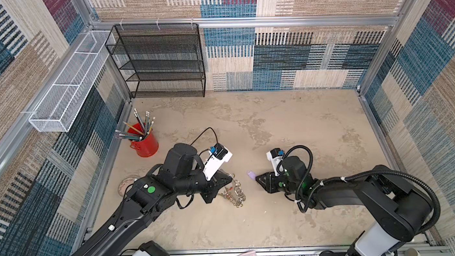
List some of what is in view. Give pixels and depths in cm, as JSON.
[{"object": "black wire mesh shelf", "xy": [167, 60], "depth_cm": 111.5}, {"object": "red pencil cup", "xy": [144, 141], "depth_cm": 92.4}, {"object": "white wire mesh basket", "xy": [54, 111], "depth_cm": 71.3}]
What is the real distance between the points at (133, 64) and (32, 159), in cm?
54.9
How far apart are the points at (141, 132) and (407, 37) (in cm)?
109.9
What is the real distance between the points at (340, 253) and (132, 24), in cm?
107.8
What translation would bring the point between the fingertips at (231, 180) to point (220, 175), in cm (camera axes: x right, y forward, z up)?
-2.8, -6.1, 2.8
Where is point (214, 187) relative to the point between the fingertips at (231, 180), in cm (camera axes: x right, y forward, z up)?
-4.0, -10.3, 0.9
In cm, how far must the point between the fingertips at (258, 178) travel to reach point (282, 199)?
12.6
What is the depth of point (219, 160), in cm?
62.6
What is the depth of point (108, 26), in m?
0.940
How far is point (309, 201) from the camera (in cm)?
67.9
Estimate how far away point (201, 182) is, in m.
0.619
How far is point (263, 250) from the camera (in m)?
0.816
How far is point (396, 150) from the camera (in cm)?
103.4
